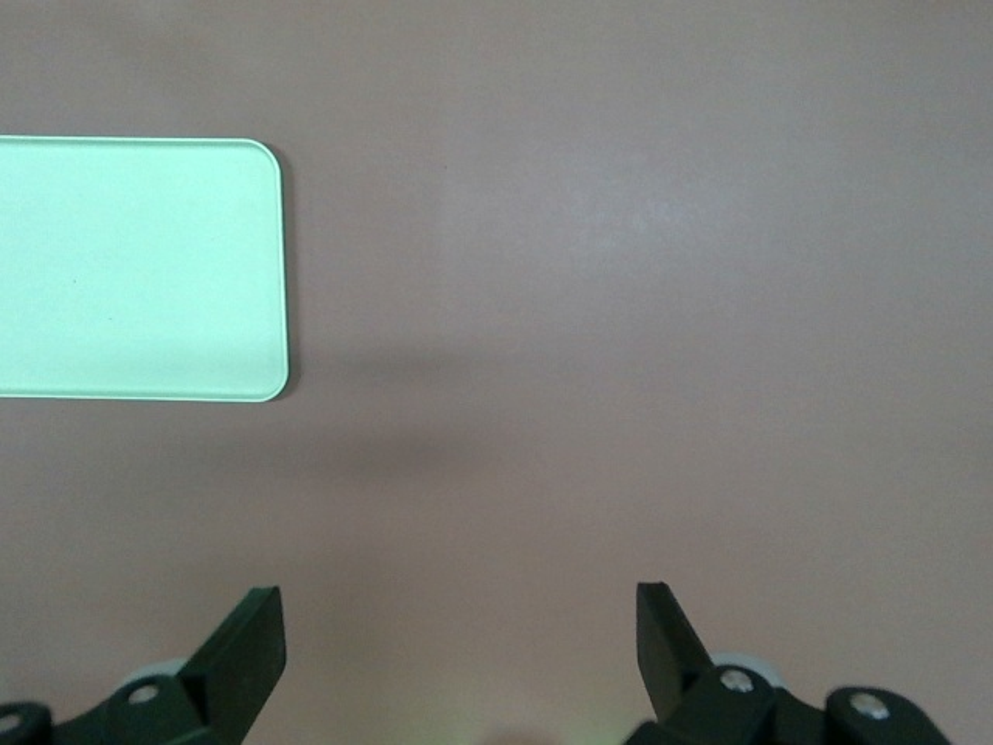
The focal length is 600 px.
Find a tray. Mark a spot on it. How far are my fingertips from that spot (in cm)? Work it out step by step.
Where the fingertips would meet: at (460, 593), depth ≈ 16.4 cm
Tray: at (143, 280), depth ≈ 61.8 cm
Ahead = object depth − fingertip depth = 61.8 − 16.4 = 45.4 cm
Right of the fingertips ≈ -36.0 cm
Down from the fingertips ≈ -15.8 cm
Straight-line distance = √(ahead² + right² + down²) = √(45.4² + (-36.0)² + (-15.8)²) = 60.1 cm
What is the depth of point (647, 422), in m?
0.63
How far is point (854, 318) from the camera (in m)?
0.61
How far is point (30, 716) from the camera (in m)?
0.10
